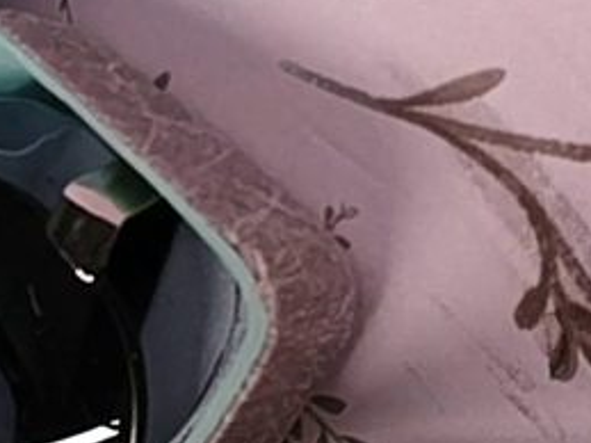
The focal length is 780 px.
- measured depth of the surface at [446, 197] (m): 0.077
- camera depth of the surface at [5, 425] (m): 0.086
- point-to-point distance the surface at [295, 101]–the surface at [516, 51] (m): 0.026
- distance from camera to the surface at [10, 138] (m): 0.090
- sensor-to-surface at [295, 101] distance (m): 0.086
